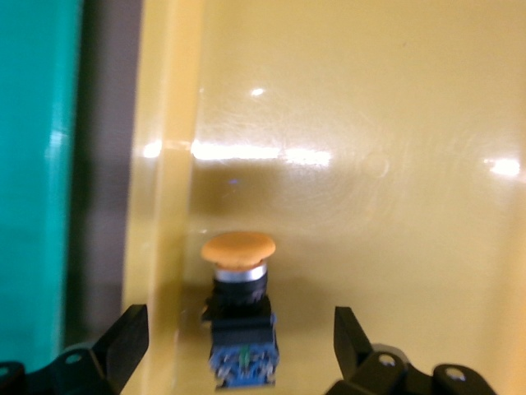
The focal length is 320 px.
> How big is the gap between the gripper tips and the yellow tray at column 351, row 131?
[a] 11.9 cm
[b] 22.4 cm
[a] 11.9 cm
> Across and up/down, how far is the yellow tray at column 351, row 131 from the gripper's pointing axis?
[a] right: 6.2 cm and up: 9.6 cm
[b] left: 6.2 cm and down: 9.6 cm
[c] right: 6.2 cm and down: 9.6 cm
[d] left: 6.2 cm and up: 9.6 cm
[a] right: 6.2 cm and up: 9.6 cm
